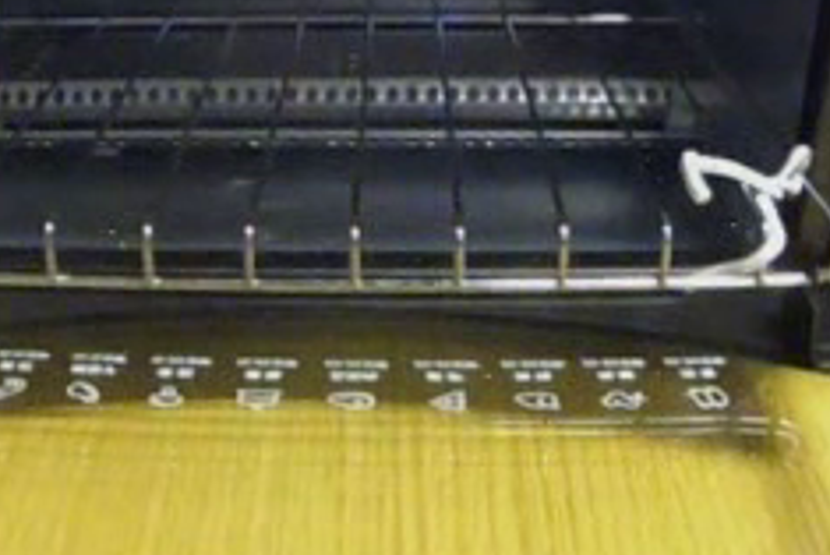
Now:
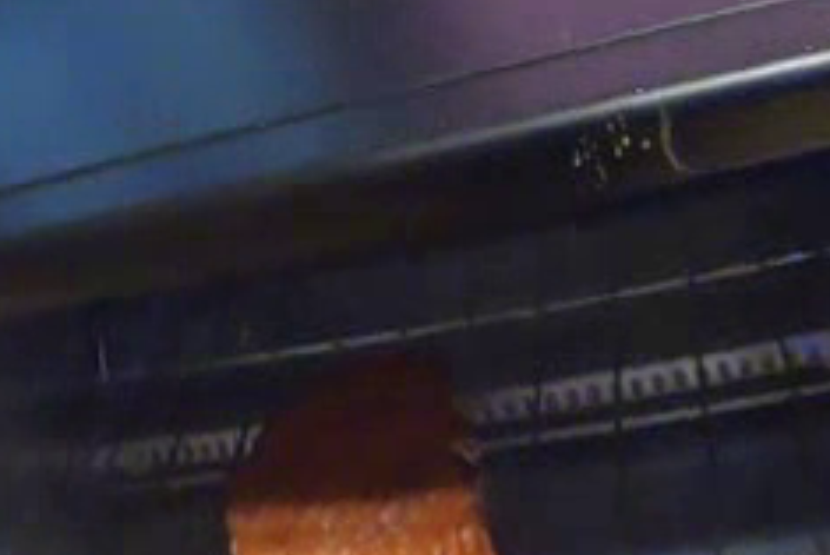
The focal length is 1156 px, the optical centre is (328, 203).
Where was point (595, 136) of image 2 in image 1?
out of view
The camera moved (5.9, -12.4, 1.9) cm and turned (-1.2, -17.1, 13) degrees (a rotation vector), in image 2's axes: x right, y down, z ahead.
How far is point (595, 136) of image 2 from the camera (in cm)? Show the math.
Match in image 1: out of view, so can't triangulate
Estimated depth ≈ 14.8 cm
